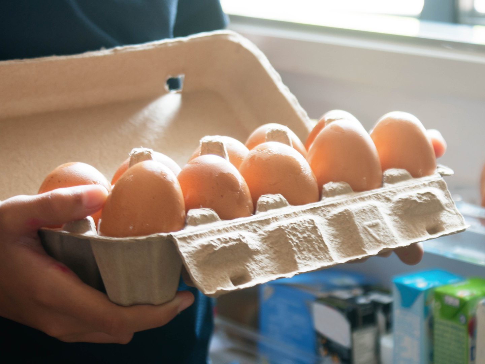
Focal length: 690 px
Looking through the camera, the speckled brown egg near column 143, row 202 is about 15.1in away.
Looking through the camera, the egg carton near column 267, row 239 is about 15.7in away.
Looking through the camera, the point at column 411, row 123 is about 18.7in away.
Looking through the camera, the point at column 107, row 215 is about 15.3in away.
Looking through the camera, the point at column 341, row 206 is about 16.8in away.
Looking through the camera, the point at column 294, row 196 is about 16.9in away.
